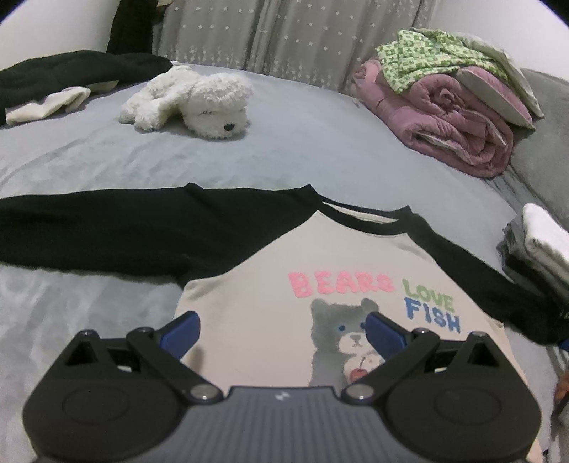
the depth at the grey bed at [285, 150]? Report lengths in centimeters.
43.0
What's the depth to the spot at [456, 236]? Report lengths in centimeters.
38.0
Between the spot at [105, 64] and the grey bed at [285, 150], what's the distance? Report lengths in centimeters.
60.4
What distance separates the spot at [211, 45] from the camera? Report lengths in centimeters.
159.7
